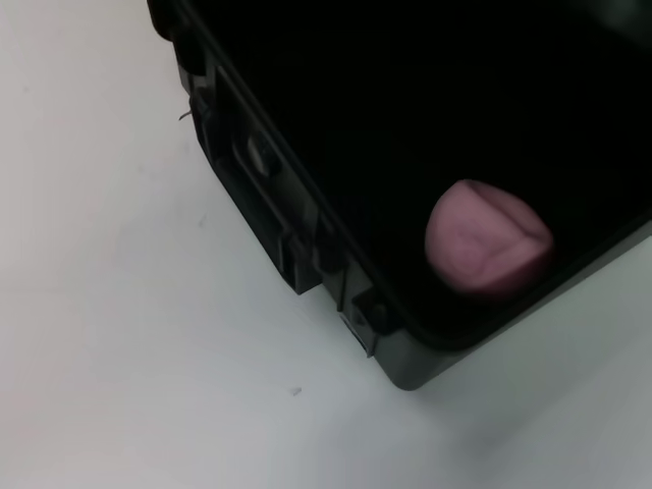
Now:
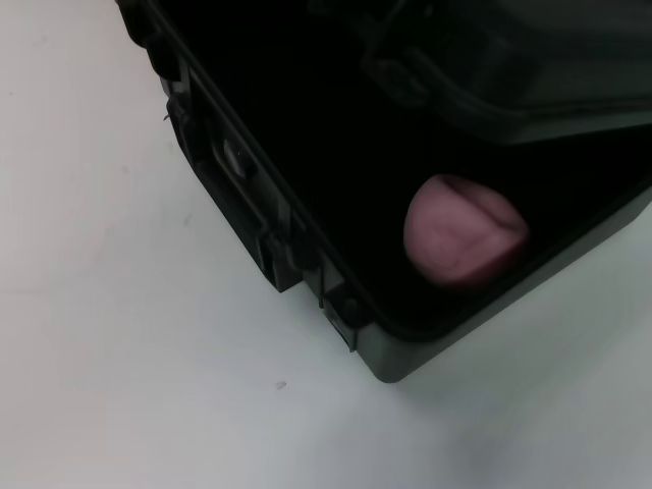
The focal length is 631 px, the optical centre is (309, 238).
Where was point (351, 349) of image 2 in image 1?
[369, 355]
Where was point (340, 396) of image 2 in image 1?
[353, 401]
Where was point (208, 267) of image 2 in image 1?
[223, 265]
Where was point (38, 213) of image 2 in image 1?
[53, 205]
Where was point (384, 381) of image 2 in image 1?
[401, 388]
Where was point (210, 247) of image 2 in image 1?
[225, 245]
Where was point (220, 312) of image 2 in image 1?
[234, 311]
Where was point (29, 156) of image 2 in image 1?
[46, 148]
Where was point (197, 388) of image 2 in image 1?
[208, 387]
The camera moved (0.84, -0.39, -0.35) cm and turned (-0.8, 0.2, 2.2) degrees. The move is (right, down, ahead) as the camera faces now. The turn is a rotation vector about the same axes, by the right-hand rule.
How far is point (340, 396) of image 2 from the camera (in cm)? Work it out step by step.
Same point in image 1: (353, 401)
Lens distortion: small
With the camera's turn undone = (353, 401) rotated by (0.8, -0.2, -2.2) degrees = (357, 390)
Parallax in x = 357 - 340 = 17 px
Pixels from centre = 357 - 309 = 48 px
Depth = (focal length · move right - pixels from centre · move ahead) / parallax = (631 · 0.84 - 48 · (-0.35)) / 17 = (530.04 - (-16.8)) / 17 = 546.84 / 17 = 32.2 cm
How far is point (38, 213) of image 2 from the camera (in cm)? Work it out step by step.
Same point in image 1: (53, 205)
Lens distortion: small
With the camera's turn undone = (53, 205) rotated by (0.8, -0.2, -2.2) degrees = (49, 206)
Parallax in x = 49 - 38 = 11 px
Pixels from centre = 49 - 309 = -260 px
Depth = (focal length · move right - pixels from centre · move ahead) / parallax = (631 · 0.84 - (-260) · (-0.35)) / 11 = (530.04 - 91) / 11 = 439.04 / 11 = 39.9 cm
